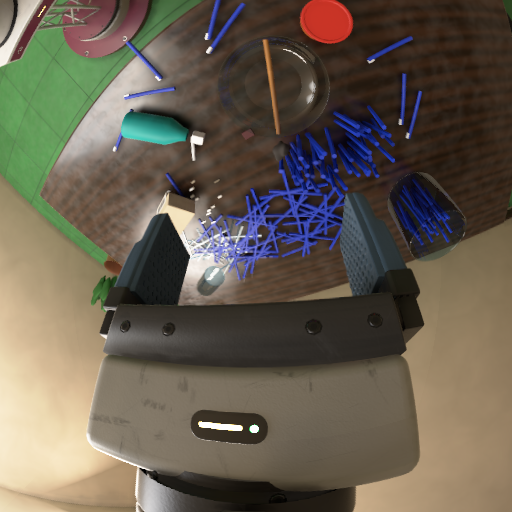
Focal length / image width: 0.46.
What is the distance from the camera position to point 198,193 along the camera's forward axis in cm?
63.4

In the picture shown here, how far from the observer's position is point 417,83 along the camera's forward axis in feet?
1.151

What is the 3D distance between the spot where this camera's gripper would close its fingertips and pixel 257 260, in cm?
71.6

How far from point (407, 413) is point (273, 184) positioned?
24.09 inches

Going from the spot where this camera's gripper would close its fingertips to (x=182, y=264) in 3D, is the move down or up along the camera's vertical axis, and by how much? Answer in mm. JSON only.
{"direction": "down", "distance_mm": 21}

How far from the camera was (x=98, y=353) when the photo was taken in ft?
5.792

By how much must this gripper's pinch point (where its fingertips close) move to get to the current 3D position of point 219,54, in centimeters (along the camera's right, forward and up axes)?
(-7.6, 22.7, 39.8)

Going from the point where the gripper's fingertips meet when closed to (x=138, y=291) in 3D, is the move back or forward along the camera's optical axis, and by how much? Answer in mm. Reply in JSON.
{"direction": "back", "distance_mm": 39}

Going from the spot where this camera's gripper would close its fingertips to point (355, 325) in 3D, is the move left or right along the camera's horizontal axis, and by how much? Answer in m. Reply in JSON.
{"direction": "right", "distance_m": 0.026}

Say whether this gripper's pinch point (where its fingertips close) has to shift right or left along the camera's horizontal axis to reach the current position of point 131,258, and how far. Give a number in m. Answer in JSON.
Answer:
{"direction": "left", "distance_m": 0.060}

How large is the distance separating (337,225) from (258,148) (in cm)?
34.6

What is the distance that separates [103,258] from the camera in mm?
2062

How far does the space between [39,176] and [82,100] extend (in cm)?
87.4

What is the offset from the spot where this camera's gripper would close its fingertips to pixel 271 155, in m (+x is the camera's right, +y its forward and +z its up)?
(0.037, 0.413, 0.231)

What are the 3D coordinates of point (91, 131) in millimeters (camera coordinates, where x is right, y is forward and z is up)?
(-443, 466, 336)

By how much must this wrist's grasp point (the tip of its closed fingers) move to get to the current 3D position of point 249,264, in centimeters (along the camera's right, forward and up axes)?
(-2.5, 73.4, -4.7)

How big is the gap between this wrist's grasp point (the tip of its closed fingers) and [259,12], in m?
0.483

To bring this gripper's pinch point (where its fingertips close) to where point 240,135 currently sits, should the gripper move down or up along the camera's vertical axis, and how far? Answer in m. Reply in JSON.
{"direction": "up", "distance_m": 0.267}

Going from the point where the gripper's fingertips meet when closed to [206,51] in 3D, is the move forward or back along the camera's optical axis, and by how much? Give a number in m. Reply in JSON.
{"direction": "forward", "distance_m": 0.213}

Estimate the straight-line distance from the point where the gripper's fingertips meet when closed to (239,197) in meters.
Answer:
0.535
